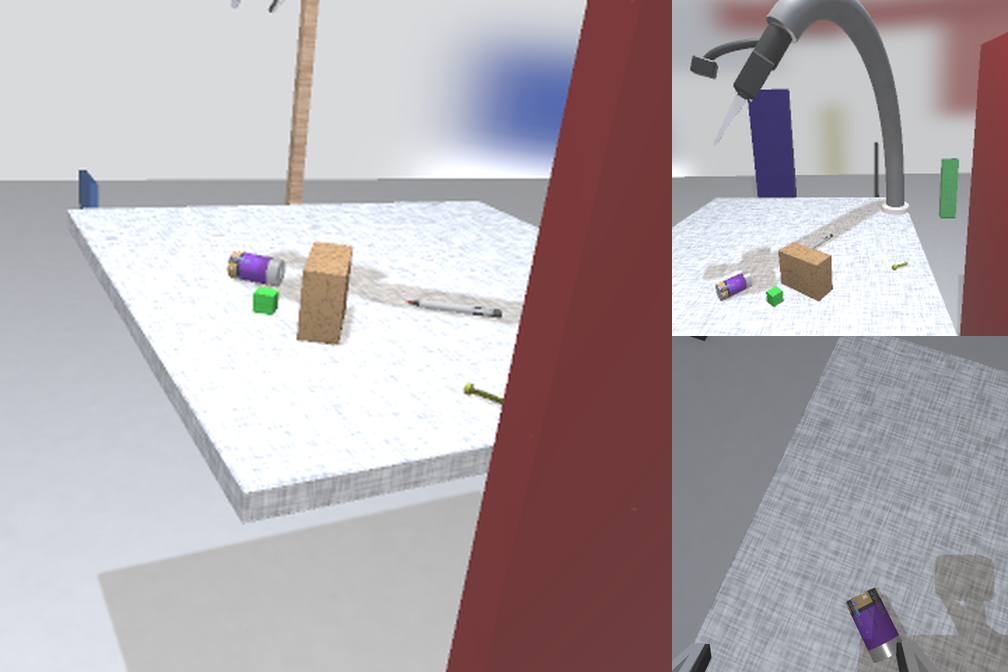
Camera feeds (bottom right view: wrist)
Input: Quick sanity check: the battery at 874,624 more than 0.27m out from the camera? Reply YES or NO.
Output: YES
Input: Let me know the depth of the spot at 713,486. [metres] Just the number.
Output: 1.44
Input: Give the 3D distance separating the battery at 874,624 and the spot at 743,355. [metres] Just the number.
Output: 1.52
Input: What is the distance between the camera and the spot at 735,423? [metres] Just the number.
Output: 1.52
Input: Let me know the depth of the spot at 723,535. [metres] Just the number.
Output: 1.39
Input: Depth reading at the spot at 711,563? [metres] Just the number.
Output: 1.36
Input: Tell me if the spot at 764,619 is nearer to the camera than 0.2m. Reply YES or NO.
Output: NO
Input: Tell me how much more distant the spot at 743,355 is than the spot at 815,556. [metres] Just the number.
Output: 1.20
